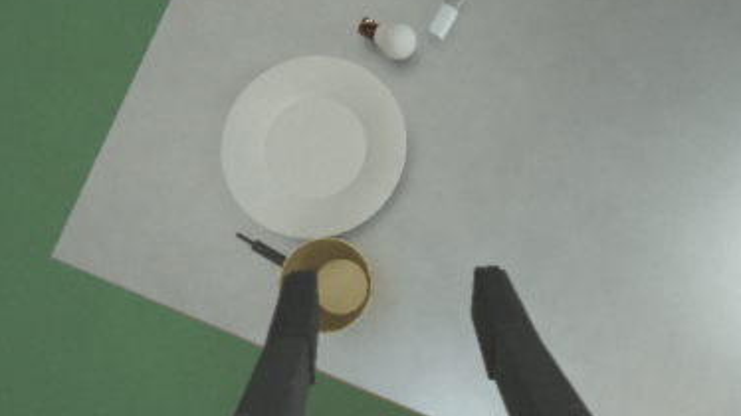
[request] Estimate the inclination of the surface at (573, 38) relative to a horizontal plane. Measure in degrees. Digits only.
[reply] 0
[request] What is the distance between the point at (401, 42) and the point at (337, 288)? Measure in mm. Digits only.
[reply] 211
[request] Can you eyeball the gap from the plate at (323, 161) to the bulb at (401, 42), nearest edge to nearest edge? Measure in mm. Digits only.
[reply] 21
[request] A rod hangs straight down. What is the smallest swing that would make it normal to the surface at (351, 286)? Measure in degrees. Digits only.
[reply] 0
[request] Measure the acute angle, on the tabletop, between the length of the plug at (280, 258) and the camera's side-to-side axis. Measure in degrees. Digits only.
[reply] 30
